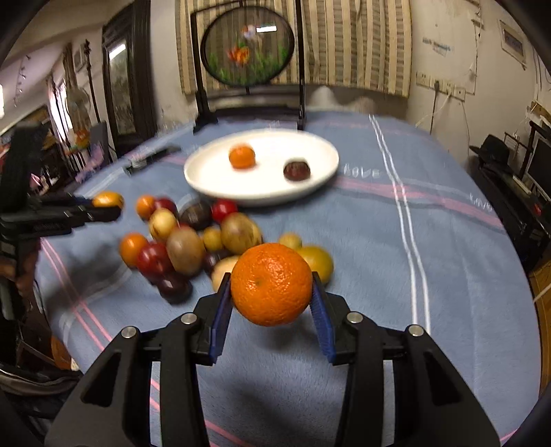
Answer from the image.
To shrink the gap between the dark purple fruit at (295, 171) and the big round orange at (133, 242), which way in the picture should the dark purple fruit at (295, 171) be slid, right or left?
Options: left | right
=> left
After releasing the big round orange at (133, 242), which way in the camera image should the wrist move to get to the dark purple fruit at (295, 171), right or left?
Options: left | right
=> right
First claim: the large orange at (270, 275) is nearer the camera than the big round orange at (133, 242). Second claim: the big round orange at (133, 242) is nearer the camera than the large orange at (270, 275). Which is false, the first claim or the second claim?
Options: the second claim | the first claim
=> the second claim
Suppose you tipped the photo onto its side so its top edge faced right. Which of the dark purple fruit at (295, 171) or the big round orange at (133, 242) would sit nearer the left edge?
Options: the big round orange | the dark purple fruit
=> the big round orange
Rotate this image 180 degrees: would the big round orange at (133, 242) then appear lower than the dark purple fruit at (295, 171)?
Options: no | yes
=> no
